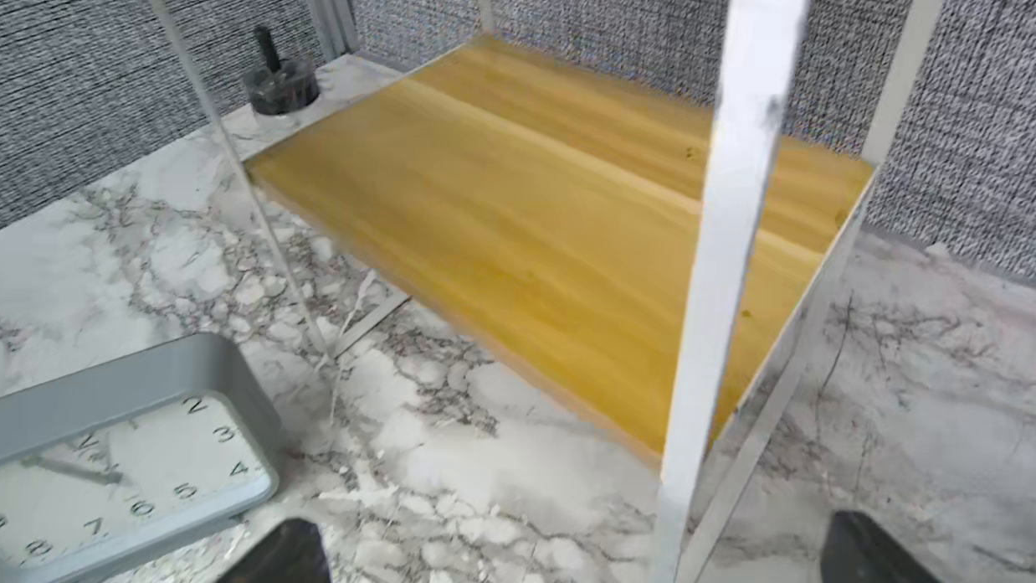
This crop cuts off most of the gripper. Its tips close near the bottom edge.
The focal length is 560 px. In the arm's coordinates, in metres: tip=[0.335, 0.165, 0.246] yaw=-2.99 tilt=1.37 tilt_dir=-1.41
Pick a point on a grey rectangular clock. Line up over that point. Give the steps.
Grey rectangular clock: pixel (86, 485)
Going straight down, the gripper lands: below the image
Offset right in the image ≈ -0.267 m
Offset up in the image ≈ 0.110 m
Image right, in the arm's axes = (cos(yaw), sin(yaw)) = (cos(-2.99), sin(-2.99)) = (-0.989, -0.151)
Image up, in the arm's axes = (-sin(yaw), cos(yaw)) = (0.151, -0.989)
Move = offset right · image right + offset up · image up = -0.267 · (-0.989, -0.151) + 0.110 · (0.151, -0.989) = (0.281, -0.068) m
New position = tip + move = (0.335, 0.165) + (0.281, -0.068) = (0.616, 0.097) m
Length of the move = √(0.281² + (-0.068)²) = 0.289 m
Lined up before the move (within 0.02 m)? 0.289 ≥ 0.02, so no
